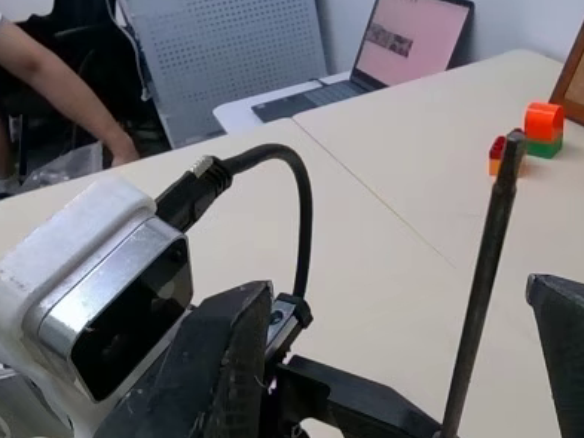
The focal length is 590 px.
How far away does the surface at <566, 146> sit from the point where this was shot?
1: 109 cm
2: 60 cm
3: 33 cm
=> 2
please estimate depth for the surface at <237, 312>
1: 4 cm
2: 8 cm
=> 2
Checking: how far is the surface at <348, 414> from my camera right now?
1: 72 cm
2: 37 cm
3: 19 cm
=> 3
Is the surface at <55, 192> less than 100 cm from the camera?
1: No
2: Yes
=> 2
From the camera's point of view, is the surface at <468, 51> or the surface at <398, 401> farther away?
1: the surface at <468, 51>
2: the surface at <398, 401>
=> 1
